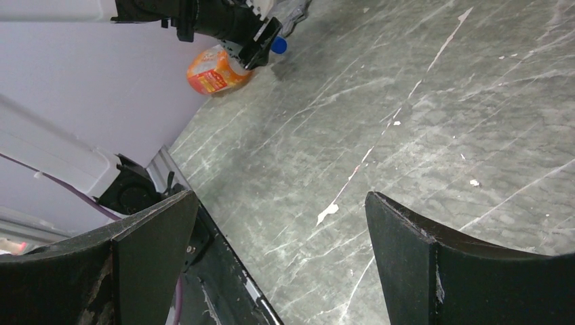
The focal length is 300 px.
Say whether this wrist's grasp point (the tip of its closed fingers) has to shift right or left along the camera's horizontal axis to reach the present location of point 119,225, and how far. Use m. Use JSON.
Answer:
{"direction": "left", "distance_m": 0.052}

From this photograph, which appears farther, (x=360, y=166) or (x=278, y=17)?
(x=278, y=17)

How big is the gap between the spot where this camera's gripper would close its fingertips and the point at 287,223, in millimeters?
232

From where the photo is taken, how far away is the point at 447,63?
341 mm

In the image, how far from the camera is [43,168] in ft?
1.18

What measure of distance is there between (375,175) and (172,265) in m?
0.25

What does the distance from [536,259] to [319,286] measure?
11.17 inches

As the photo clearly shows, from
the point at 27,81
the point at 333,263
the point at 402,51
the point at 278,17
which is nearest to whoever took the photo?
the point at 333,263

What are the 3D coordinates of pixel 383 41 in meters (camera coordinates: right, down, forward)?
(0.132, -0.175, 0.427)

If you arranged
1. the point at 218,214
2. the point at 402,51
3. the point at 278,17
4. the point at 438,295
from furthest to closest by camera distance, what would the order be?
the point at 278,17 → the point at 218,214 → the point at 402,51 → the point at 438,295

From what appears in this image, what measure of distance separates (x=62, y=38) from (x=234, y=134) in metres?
0.38

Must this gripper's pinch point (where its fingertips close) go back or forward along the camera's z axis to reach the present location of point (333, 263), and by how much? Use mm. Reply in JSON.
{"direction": "forward", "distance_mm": 159}

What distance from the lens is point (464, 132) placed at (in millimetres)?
290

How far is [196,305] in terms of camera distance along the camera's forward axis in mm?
397

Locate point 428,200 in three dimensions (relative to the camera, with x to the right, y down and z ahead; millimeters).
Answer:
(129, 38, 279)

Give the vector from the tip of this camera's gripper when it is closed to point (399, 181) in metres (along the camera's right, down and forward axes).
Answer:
(0.117, 0.002, 0.158)

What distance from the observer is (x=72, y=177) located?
1.234ft

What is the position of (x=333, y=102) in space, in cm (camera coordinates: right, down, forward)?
(6.0, -8.6, 43.0)

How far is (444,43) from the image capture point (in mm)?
358

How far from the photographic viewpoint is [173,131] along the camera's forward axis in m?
0.74

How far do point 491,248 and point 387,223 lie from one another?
0.04m

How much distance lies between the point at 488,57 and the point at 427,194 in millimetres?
168

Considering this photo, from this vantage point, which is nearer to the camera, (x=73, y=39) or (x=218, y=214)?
(x=218, y=214)

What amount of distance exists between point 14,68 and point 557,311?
0.76 metres

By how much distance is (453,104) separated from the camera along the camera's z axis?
0.31 meters

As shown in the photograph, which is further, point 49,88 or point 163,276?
point 49,88

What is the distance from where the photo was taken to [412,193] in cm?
29.2
